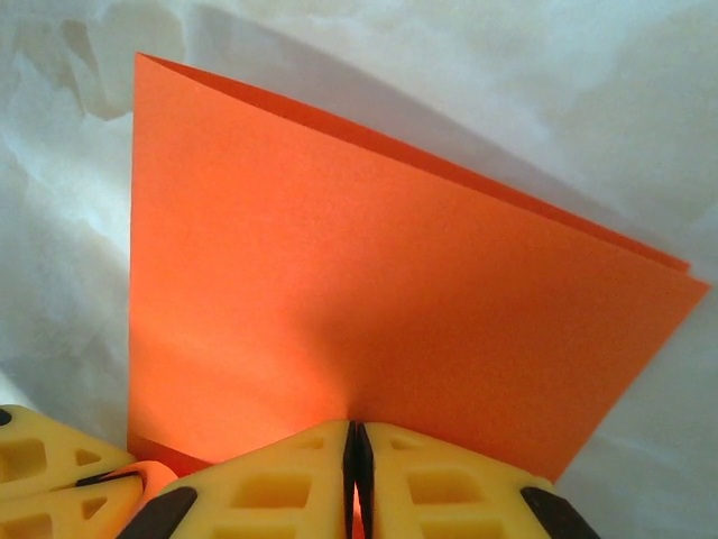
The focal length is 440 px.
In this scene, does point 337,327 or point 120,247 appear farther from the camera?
point 120,247

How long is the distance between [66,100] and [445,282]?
106 millimetres

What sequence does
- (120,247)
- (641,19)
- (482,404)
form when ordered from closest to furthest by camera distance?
1. (641,19)
2. (482,404)
3. (120,247)

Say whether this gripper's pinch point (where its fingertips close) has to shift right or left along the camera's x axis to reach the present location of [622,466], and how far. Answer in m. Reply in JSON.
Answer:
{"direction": "right", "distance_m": 0.042}

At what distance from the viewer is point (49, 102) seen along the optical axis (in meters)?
0.114

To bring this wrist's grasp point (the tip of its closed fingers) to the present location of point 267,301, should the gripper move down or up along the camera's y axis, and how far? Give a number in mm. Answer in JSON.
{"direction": "up", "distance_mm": 30}

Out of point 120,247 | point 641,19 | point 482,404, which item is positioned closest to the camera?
point 641,19

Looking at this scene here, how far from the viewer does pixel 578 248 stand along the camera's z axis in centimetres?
6.4

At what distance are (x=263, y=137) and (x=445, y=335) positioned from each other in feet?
0.158

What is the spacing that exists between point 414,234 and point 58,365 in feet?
0.432

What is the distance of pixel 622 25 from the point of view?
5.8cm

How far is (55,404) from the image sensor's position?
148mm

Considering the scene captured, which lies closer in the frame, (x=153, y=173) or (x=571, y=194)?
(x=571, y=194)

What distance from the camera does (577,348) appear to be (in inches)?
2.70

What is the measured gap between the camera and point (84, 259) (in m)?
0.122

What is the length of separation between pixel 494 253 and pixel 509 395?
25mm

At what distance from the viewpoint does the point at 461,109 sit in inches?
2.72

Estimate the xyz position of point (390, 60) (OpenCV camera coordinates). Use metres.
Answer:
(0.005, -0.035, 0.072)

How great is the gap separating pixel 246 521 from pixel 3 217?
134 mm

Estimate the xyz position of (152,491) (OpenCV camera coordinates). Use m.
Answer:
(-0.058, 0.061, 0.122)

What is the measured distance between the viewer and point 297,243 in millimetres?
83

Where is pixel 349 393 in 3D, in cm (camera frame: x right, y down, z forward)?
(-0.2, 2.4, 8.9)

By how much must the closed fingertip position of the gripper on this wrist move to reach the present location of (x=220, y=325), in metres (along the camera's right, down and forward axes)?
(-0.031, -0.024, 0.004)

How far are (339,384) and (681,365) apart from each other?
58 mm

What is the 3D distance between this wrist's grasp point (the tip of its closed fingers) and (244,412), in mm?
29

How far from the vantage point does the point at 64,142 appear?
11.4 cm
